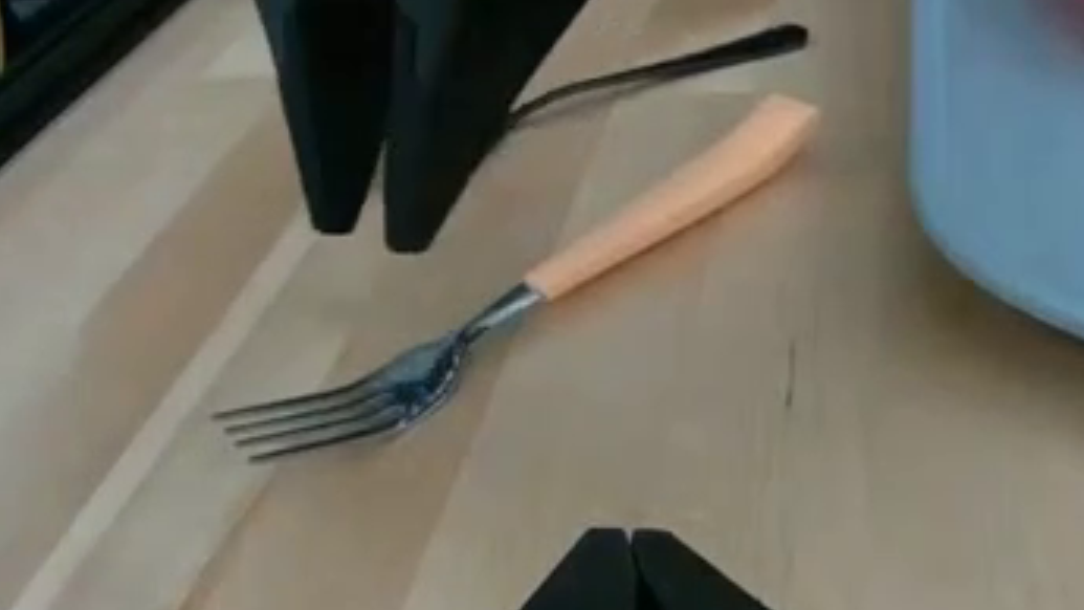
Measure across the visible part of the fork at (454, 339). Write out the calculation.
Real size ≈ 19.4 cm
Edge pixels: (249, 457), (808, 137)
Size in pixels = √((808 − 249)² + (457 − 137)²) = 644 px
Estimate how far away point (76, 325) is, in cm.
31.8
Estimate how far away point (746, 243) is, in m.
0.296
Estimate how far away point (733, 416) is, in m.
0.248
